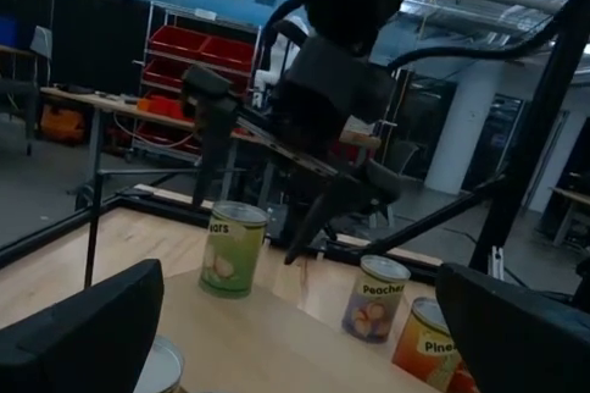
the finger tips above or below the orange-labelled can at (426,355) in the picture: above
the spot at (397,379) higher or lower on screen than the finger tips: lower
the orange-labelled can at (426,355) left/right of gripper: right
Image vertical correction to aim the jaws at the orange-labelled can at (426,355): down
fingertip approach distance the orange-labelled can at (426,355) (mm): 249
